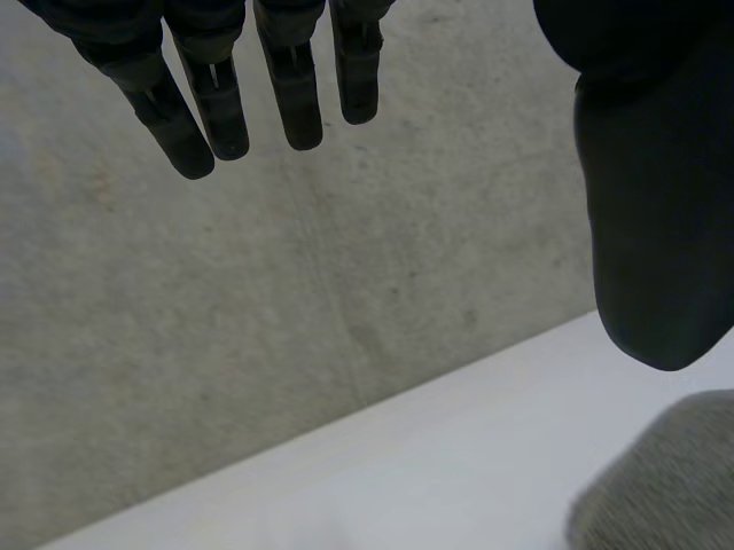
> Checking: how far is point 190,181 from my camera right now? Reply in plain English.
Roughly 24.3 inches from the viewpoint.
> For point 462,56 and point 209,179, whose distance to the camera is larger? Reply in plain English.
point 462,56
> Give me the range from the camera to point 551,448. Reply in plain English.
Roughly 16.4 inches from the viewpoint.
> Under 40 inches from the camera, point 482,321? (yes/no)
yes
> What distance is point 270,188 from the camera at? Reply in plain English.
25.6 inches.
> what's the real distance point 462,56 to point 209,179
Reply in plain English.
Approximately 18.7 inches.
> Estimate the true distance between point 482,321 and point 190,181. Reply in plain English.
Estimated: 19.5 inches.
